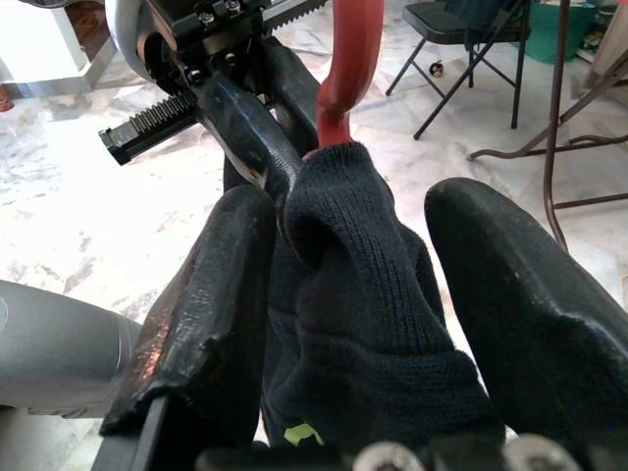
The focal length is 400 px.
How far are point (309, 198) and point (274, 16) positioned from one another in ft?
0.267

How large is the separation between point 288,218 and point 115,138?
0.107 metres

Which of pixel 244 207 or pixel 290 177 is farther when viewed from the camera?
pixel 290 177

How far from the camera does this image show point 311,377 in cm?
10.9

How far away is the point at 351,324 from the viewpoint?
89 mm

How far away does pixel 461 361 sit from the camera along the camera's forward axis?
77 millimetres

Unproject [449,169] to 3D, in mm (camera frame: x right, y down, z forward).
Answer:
(419, -198, 1200)

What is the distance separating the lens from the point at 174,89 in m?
0.162

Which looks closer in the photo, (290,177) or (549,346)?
(549,346)

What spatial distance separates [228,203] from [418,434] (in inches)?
2.32

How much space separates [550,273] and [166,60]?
0.486 ft

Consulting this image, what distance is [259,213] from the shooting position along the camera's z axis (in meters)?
0.079

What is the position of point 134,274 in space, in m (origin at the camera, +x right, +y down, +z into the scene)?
(-0.467, 0.106, 1.025)

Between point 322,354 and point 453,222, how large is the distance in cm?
4.6

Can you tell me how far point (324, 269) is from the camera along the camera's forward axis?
0.099 metres

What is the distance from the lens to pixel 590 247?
3.256 ft

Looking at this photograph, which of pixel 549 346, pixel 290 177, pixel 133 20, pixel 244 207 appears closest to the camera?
pixel 549 346

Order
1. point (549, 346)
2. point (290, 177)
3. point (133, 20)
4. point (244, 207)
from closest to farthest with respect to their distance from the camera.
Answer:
point (549, 346)
point (244, 207)
point (290, 177)
point (133, 20)

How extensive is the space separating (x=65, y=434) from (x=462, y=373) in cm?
109.1

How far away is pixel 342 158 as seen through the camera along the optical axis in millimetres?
94

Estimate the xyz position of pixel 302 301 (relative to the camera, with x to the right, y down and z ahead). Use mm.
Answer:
(-3, 19, 110)

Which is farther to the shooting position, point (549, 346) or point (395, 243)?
point (395, 243)

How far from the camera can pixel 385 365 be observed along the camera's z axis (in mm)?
79
